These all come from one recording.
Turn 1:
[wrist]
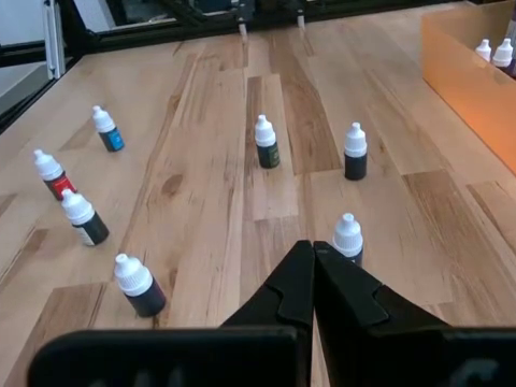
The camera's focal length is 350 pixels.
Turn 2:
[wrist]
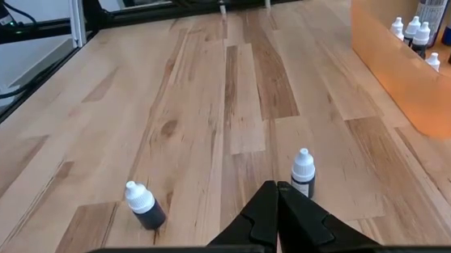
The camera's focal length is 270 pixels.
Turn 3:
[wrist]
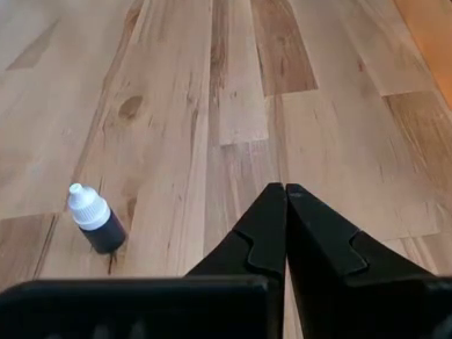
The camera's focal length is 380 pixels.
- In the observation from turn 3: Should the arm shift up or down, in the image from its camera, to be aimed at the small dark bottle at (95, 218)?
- Down
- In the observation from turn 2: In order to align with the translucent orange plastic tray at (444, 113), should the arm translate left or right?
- Right
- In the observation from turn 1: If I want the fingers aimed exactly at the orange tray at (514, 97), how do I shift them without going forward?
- Right by 15.9 centimetres; up by 3.3 centimetres
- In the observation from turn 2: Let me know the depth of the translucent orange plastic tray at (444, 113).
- 23.6 centimetres
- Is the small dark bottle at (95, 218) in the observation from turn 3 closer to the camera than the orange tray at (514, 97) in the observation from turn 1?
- Yes
